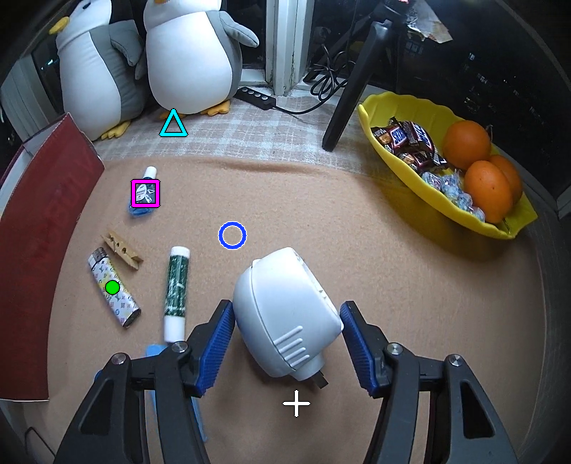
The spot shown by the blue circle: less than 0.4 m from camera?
yes
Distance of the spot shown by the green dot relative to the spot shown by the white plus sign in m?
0.169 m
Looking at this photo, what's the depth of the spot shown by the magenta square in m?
0.168 m
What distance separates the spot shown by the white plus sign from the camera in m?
0.126 m
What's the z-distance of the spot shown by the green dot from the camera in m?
0.138 m
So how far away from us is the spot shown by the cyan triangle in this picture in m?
0.238 m
